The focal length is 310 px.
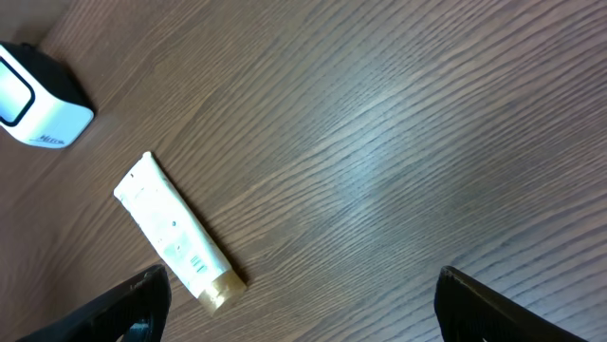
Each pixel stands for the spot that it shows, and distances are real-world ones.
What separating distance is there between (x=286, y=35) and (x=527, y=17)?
219 mm

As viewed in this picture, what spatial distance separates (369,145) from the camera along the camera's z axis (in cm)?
30.5

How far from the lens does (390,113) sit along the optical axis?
29.7 cm

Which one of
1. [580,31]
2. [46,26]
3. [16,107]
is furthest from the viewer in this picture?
[46,26]

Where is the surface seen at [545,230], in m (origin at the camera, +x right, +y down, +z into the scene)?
(0.207, 0.051, 0.257)

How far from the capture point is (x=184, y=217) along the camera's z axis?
352mm

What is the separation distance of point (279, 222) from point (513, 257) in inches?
8.80

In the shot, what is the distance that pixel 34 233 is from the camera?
48.8 centimetres

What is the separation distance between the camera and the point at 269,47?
1.105 feet

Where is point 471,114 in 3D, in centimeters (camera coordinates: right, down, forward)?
(15.3, -4.9, 27.3)

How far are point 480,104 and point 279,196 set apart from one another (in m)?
0.214

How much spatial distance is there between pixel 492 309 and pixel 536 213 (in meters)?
0.249

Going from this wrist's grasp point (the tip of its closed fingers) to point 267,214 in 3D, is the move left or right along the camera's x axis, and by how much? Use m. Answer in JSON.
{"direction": "left", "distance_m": 0.036}

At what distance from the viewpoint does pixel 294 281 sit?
33.8cm

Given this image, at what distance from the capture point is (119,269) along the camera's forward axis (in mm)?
427

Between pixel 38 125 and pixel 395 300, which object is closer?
pixel 395 300

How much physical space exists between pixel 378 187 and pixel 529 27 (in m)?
0.185

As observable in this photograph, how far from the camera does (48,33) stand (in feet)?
1.503

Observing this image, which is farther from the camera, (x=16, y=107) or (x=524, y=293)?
(x=16, y=107)

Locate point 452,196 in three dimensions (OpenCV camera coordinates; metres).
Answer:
(0.140, 0.024, 0.281)

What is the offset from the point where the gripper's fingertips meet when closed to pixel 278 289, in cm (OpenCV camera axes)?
(-2.5, 10.0, 25.0)

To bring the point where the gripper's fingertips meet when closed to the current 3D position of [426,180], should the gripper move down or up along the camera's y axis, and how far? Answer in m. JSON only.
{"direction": "up", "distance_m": 0.024}

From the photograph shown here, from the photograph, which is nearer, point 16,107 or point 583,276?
point 583,276

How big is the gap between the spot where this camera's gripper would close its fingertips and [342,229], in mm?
228

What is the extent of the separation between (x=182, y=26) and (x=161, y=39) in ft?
0.115

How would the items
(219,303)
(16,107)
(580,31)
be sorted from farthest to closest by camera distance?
(16,107) > (219,303) > (580,31)

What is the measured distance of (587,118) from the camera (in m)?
0.245
